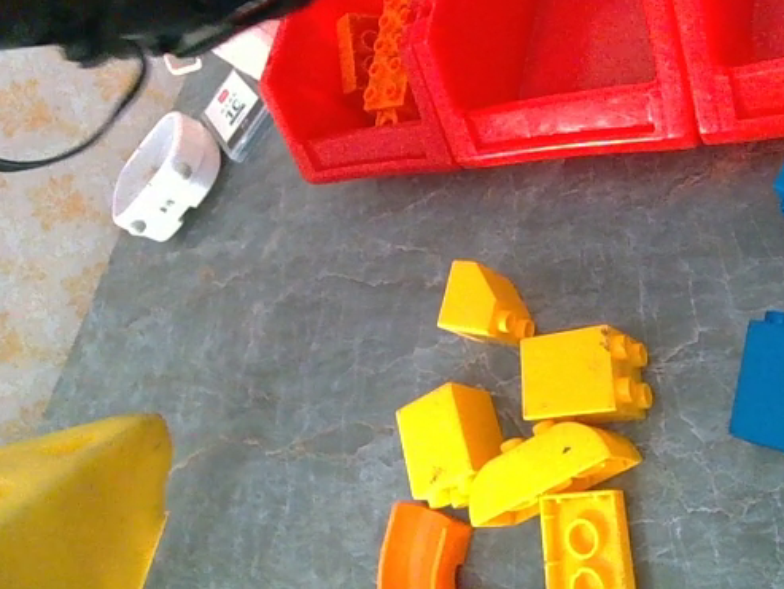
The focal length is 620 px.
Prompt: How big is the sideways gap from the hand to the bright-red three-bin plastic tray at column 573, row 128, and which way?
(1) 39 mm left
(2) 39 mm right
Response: (2) 39 mm right

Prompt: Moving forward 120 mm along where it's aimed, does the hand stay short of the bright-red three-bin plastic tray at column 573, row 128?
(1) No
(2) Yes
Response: (2) Yes

